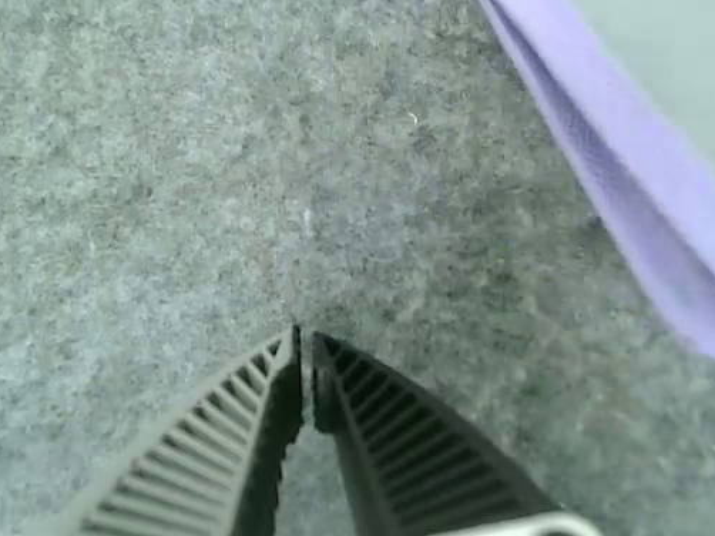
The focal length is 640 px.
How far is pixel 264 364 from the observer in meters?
0.12

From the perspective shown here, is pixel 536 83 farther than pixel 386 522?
Yes

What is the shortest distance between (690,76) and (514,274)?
0.08 metres

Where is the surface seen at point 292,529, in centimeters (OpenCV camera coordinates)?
(-1.4, 5.8, 14.5)

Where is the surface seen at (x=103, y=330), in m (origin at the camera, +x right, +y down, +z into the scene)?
(-0.060, 0.015, 0.152)

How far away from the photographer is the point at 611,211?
167mm

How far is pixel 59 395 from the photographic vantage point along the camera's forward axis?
14.8 centimetres

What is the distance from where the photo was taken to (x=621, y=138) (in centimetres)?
17.0

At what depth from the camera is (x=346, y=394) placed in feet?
0.37

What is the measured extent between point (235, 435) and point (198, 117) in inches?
3.76

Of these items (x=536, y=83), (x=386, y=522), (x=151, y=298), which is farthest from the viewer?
(x=536, y=83)

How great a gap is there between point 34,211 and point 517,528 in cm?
13.4

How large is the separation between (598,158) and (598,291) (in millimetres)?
36

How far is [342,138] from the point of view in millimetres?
167

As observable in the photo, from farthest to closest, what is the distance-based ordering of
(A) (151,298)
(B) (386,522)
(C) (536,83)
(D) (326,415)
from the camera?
(C) (536,83) → (A) (151,298) → (D) (326,415) → (B) (386,522)

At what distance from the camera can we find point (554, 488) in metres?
0.15

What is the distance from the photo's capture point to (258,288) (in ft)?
0.51

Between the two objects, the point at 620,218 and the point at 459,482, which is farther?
the point at 620,218

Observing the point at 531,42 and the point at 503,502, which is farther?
the point at 531,42

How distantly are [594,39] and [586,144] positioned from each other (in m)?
0.03

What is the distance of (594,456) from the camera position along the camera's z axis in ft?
0.50

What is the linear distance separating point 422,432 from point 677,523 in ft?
0.28

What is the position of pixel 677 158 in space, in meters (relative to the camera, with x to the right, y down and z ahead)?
(0.084, -0.029, 0.169)
